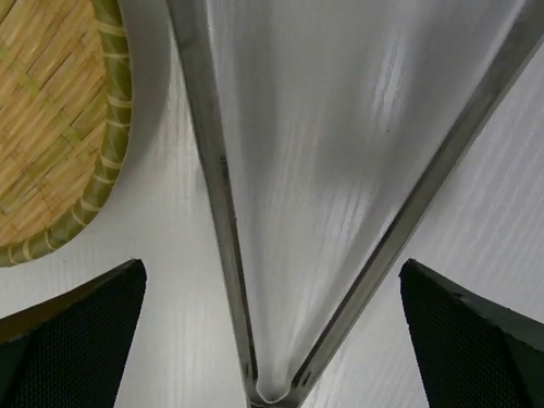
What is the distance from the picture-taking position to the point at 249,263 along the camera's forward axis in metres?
0.19

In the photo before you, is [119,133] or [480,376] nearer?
[480,376]

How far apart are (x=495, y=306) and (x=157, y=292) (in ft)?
0.48

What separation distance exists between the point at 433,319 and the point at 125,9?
0.460 feet

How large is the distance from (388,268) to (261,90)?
0.09m

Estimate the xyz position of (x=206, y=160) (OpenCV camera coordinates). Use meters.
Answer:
(-0.026, -0.017, 0.167)

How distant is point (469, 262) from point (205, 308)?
119 mm

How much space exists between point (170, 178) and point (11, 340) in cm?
9.9

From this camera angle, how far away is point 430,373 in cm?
12.3

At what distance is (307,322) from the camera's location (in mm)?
199

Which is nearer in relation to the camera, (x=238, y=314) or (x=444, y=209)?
(x=444, y=209)

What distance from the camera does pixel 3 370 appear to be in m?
0.07

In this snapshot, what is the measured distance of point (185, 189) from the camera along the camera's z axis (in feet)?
0.57

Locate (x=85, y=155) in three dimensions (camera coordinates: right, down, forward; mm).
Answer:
(-67, -18, 155)

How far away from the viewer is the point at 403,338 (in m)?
0.20

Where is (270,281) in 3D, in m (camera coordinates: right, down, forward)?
(-0.001, 0.034, 0.190)

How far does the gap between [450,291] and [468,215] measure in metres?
0.06

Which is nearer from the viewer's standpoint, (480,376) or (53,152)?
(480,376)

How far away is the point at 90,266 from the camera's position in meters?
0.20

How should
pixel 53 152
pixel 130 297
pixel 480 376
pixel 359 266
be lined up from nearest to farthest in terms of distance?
pixel 480 376 → pixel 130 297 → pixel 53 152 → pixel 359 266

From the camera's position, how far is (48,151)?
15.9 cm

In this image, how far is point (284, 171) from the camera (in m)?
0.17

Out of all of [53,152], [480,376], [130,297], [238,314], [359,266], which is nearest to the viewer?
[480,376]
